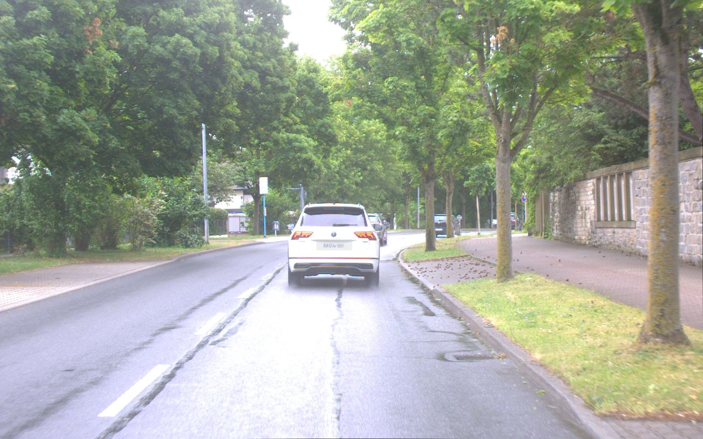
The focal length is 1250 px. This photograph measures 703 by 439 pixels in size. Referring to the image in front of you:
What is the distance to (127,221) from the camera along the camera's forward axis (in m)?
43.2

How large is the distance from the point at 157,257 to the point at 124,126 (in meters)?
3.96

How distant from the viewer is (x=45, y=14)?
24620 mm

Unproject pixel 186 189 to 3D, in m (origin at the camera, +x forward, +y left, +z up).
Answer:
(46.62, 6.05, 0.94)

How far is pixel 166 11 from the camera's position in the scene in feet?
116

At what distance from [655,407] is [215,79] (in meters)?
29.9

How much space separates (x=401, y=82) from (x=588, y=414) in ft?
101

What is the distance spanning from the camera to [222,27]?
3593cm

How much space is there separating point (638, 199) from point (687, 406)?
23.5 meters

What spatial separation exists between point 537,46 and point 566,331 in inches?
236

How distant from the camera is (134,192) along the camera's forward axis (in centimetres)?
4183

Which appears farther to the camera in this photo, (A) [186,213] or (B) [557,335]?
(A) [186,213]

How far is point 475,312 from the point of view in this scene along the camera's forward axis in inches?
710

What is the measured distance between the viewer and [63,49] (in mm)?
25438

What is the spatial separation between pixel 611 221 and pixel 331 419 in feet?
90.3

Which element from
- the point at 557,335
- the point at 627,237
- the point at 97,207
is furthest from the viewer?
the point at 97,207

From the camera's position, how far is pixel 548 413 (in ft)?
31.8

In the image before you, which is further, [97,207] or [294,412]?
[97,207]

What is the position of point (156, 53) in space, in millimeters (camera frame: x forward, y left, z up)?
(36786, 5645, 4694)

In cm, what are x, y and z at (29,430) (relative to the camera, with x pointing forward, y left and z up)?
(856, 218, -146)

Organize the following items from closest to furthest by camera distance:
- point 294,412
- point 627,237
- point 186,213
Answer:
point 294,412 < point 627,237 < point 186,213

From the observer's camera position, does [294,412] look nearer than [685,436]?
No

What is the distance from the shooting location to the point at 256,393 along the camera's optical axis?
34.1ft
